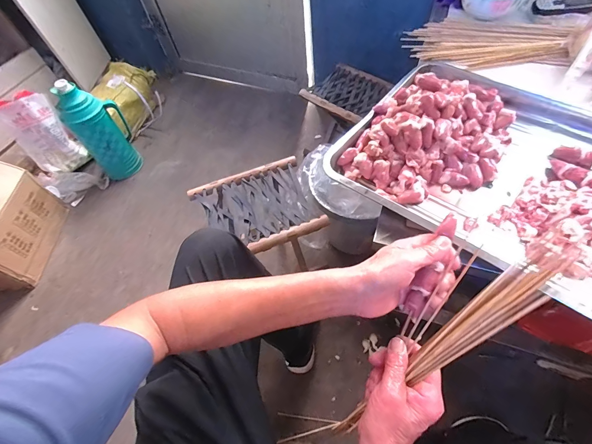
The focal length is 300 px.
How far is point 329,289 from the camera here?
0.33 meters

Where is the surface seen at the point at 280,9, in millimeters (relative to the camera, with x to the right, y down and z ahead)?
(-59, -794, 1125)

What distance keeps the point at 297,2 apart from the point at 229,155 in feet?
1.97

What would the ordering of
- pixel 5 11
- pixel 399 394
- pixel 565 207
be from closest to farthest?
pixel 399 394, pixel 565 207, pixel 5 11

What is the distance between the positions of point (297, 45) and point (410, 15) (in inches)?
17.19

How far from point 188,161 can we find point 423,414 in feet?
3.84

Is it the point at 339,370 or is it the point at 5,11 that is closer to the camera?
the point at 339,370

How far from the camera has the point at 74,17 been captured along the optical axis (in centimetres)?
119.0

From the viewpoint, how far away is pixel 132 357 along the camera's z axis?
270mm

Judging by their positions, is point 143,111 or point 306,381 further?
point 143,111

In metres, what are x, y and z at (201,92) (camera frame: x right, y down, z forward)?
(-0.433, -0.593, 1.374)

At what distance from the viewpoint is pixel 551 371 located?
718 millimetres

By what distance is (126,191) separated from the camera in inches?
44.22

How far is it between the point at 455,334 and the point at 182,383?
13.55 inches

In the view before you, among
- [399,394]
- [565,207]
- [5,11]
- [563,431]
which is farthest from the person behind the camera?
[5,11]

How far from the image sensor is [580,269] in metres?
0.35

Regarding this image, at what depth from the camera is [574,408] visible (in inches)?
26.87

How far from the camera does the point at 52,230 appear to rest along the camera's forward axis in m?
1.00

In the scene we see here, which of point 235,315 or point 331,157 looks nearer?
point 235,315

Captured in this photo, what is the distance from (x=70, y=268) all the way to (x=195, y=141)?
2.171 feet

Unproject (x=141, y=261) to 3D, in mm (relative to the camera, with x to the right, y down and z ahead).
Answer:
(-515, 132, 999)

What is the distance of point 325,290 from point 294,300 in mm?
36

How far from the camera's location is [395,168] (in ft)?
1.47
